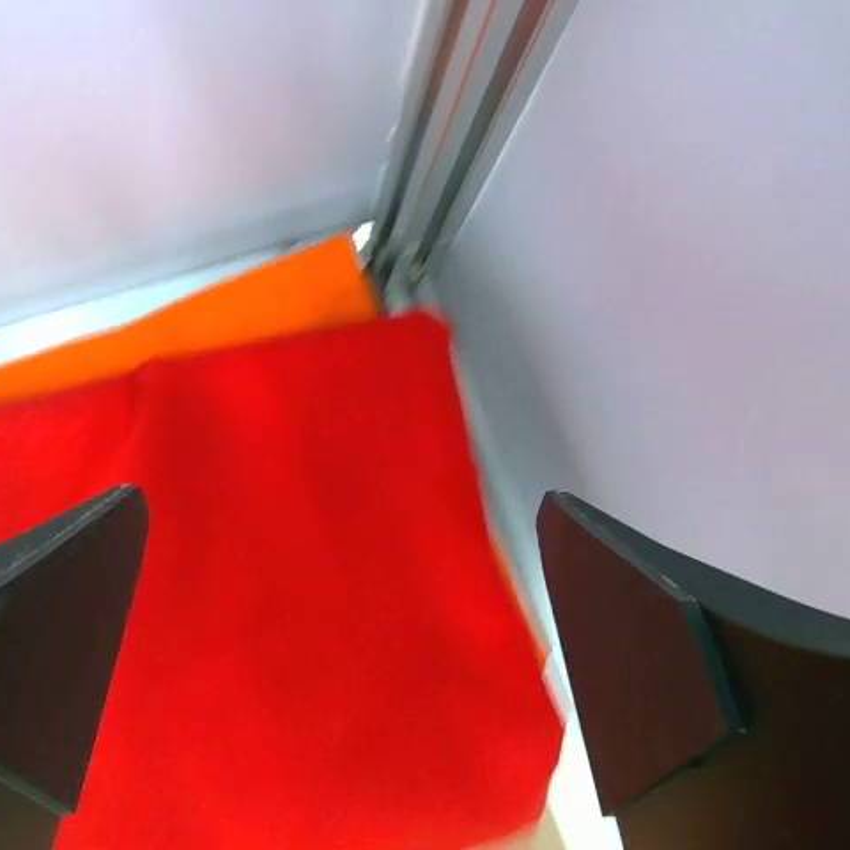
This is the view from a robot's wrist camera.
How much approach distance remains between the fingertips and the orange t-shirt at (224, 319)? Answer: Approx. 125 millimeters
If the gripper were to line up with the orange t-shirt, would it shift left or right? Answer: Left
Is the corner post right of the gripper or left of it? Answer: Right
